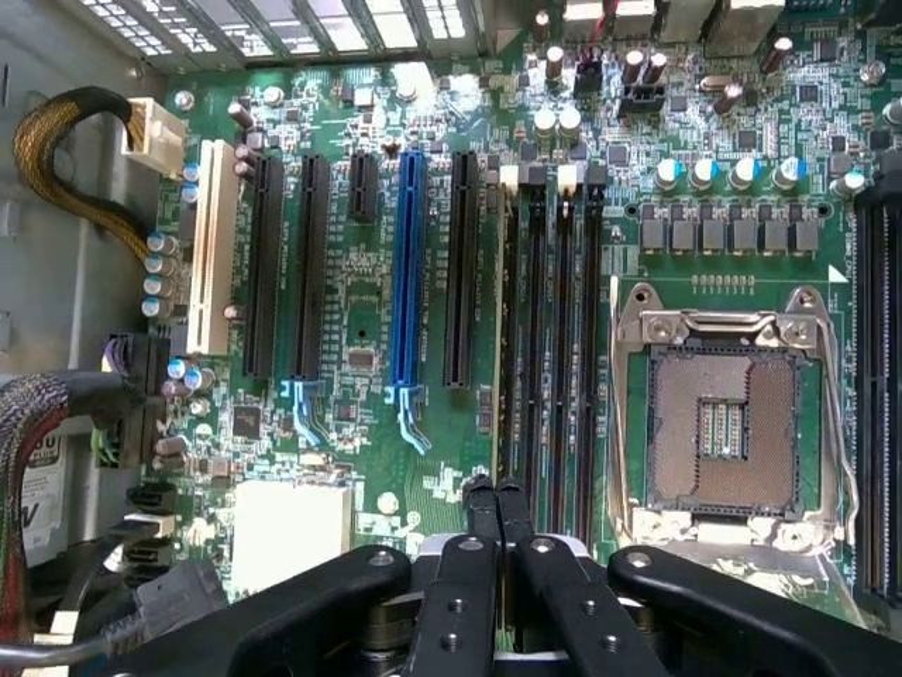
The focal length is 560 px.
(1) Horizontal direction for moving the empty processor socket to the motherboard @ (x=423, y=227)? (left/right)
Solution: Left.
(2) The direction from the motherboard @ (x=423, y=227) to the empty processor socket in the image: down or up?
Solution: Down.
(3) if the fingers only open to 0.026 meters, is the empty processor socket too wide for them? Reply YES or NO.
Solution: YES.
